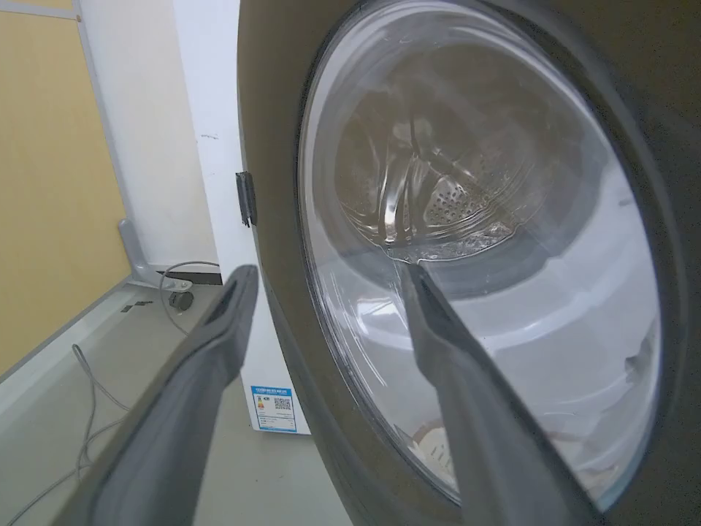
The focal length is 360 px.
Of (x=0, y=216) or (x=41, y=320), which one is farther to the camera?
(x=41, y=320)

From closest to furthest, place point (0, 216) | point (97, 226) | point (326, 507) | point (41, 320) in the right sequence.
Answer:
point (326, 507) → point (0, 216) → point (41, 320) → point (97, 226)

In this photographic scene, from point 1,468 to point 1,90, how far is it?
73.2cm

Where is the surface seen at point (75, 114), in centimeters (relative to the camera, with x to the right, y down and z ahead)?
(-68.1, -36.8, 82.0)

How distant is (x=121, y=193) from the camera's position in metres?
0.993

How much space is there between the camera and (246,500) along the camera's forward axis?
1.849ft

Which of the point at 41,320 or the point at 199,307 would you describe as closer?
the point at 41,320

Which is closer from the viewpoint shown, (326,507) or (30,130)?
(326,507)

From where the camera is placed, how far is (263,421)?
0.625 meters

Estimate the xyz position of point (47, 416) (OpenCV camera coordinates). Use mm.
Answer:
(-638, 325, 704)

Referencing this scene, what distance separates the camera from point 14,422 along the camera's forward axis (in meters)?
0.690

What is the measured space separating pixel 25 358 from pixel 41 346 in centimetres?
4.1

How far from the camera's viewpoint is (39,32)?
0.704 m

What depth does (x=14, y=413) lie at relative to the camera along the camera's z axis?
0.708 meters

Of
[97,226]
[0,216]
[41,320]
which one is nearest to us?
[0,216]

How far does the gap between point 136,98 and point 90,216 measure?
33.3 centimetres

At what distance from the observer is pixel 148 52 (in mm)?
831

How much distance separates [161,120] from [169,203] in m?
0.236

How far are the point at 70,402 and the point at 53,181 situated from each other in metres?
0.506

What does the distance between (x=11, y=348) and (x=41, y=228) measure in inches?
10.69

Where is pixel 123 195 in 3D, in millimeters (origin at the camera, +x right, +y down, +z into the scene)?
(-669, -197, 999)

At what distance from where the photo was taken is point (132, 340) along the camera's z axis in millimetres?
922

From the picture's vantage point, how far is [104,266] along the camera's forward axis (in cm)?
95.2
